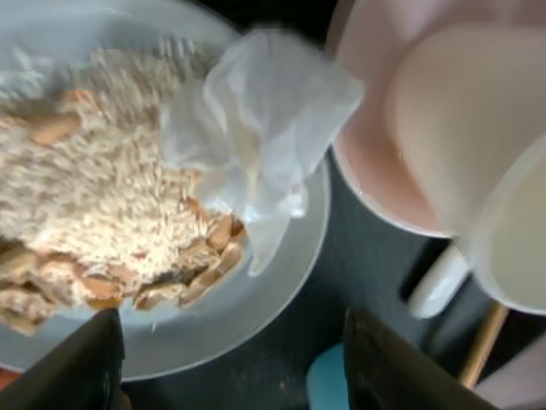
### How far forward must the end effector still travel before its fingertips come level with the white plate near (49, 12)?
about 78 mm

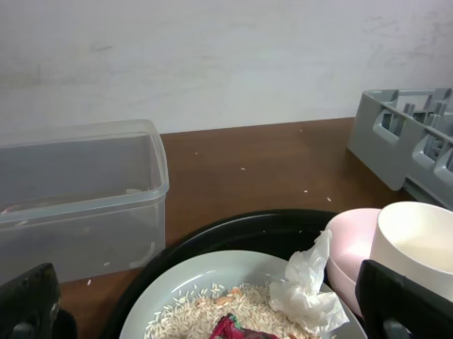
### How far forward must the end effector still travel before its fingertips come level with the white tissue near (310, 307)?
about 92 mm

